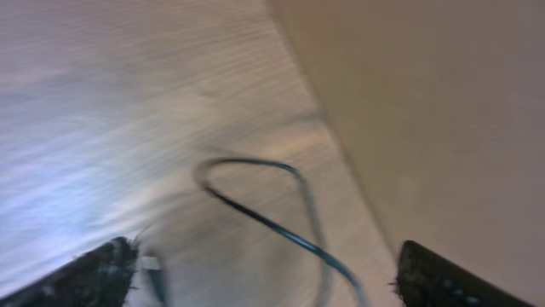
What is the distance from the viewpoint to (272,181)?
0.288m

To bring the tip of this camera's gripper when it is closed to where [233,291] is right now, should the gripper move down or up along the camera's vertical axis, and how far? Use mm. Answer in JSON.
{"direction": "down", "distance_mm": 94}

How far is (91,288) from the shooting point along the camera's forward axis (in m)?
0.069

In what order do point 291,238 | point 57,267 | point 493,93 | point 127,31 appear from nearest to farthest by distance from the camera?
point 493,93 → point 57,267 → point 127,31 → point 291,238

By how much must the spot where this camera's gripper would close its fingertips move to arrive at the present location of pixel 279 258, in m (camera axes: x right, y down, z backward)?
(0.010, 0.073, -0.184)

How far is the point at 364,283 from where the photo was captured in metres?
0.318

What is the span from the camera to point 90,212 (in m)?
0.217

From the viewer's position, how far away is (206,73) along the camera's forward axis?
10.80 inches

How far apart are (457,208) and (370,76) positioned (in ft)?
0.440

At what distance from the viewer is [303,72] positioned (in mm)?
314

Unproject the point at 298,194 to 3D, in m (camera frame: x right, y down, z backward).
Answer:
(0.030, 0.046, -0.298)

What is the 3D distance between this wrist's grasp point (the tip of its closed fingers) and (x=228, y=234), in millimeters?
175

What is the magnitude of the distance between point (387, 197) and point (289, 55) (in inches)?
7.53

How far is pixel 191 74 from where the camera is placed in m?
0.267

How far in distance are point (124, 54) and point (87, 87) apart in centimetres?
4.3

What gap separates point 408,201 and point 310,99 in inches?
5.92

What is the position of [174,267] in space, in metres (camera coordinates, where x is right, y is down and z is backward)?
(-0.082, 0.099, -0.237)

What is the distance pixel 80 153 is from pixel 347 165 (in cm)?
26.6

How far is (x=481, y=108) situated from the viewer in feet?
0.599

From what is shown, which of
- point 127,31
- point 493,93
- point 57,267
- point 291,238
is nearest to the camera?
point 493,93

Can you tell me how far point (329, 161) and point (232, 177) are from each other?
119mm

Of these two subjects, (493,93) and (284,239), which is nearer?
(493,93)

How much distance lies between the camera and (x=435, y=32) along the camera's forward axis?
185 mm

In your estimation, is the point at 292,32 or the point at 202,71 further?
the point at 292,32

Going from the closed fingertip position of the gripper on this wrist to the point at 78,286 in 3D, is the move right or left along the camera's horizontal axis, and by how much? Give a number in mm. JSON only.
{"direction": "left", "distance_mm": 45}

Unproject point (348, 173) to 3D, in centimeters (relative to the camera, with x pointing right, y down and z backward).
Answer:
(9.3, 2.5, -32.8)

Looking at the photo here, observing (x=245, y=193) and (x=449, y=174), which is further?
(x=245, y=193)
